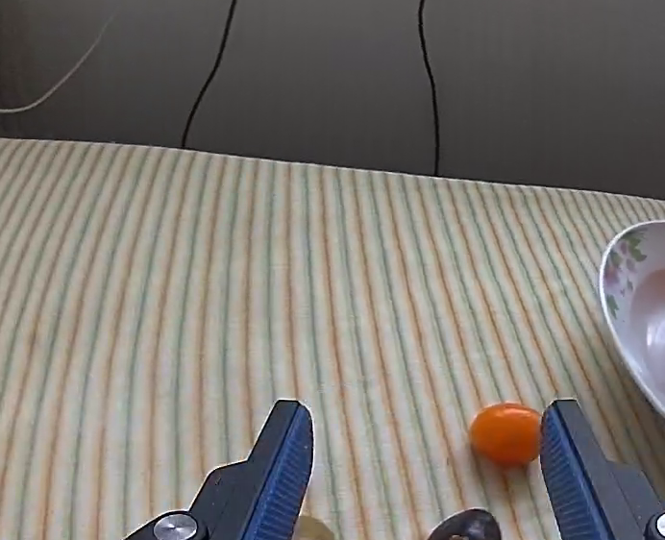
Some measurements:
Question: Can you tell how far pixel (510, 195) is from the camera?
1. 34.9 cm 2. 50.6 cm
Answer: 1

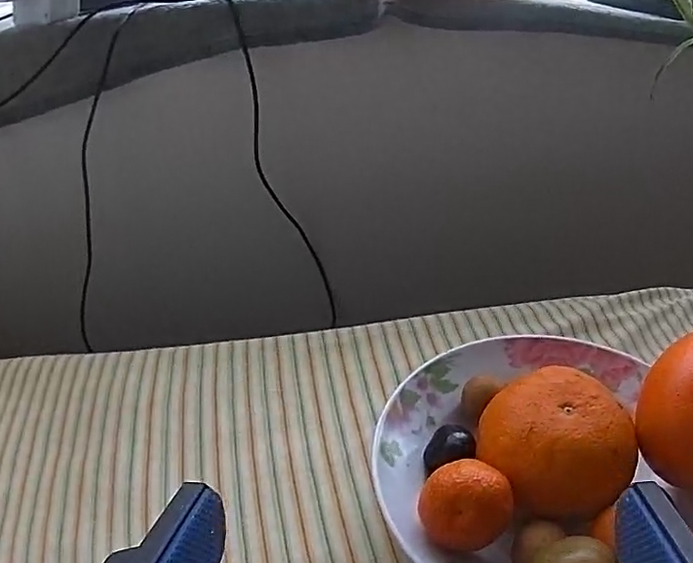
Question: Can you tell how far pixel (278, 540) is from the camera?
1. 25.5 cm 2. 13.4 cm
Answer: 1

